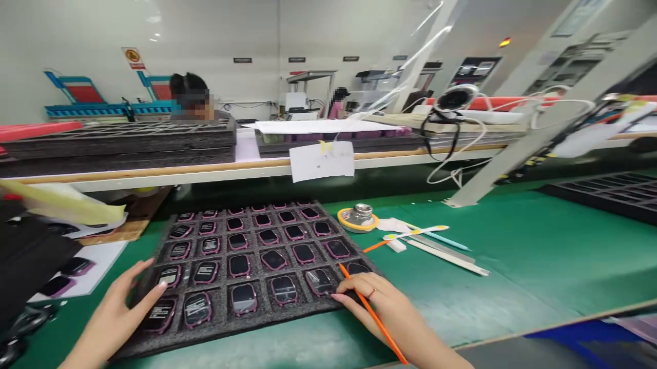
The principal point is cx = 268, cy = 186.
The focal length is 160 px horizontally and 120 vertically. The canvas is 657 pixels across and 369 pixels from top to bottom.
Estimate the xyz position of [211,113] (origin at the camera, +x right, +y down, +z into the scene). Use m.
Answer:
(-0.303, -0.518, 0.879)

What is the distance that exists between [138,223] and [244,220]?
303 mm

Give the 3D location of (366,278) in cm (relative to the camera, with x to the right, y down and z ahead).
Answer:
(15.1, 18.7, 25.2)

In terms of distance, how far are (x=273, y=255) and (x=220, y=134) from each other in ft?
1.101

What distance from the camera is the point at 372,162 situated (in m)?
0.412

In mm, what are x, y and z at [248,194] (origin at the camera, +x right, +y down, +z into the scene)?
(-85, 47, 718)

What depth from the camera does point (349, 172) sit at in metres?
0.352

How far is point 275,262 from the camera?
0.329 metres

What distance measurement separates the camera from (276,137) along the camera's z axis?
348 mm

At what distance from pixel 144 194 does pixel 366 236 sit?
2.390ft

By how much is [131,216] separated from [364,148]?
68.4 centimetres

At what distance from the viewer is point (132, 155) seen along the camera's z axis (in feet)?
0.964

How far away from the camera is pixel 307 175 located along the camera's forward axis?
356 millimetres

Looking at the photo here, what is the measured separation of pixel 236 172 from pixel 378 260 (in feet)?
1.309

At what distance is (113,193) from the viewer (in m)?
0.535

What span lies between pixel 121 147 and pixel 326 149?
1.248 ft

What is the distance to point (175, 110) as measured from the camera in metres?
0.854

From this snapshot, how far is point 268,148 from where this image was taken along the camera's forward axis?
1.122 ft
